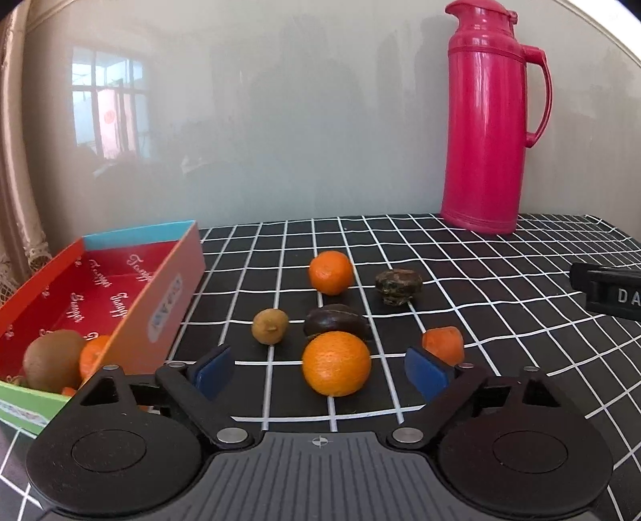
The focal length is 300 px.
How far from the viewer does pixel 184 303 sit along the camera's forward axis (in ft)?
0.826

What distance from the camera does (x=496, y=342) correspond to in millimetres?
203

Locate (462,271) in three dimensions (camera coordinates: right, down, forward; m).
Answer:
(0.156, -0.005, 0.302)

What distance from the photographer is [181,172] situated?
44.2cm

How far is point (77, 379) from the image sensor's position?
0.142 meters

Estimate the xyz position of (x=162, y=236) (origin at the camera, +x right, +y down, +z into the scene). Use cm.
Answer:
(-17.4, -4.4, 29.7)

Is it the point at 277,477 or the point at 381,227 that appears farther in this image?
the point at 381,227

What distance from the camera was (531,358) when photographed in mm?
183

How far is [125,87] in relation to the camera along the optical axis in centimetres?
35.5

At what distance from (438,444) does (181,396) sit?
0.231 feet

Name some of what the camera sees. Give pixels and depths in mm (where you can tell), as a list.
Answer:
- small tan fruit (269, 326): 205 mm
- tall pink thermos (487, 120): 332 mm
- red box (120, 297): 269 mm
- dark brown fruit (335, 323): 186 mm
- kiwi (52, 359)
- dark knobbly fruit (398, 285): 239 mm

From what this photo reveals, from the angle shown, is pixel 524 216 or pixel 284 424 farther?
pixel 524 216

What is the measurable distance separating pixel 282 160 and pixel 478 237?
322mm

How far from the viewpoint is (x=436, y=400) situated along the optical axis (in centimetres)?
7.5

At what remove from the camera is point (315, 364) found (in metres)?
0.162

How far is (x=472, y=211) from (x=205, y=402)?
0.437 m

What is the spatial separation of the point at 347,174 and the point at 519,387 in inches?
17.34

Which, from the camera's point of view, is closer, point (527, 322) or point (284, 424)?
point (284, 424)
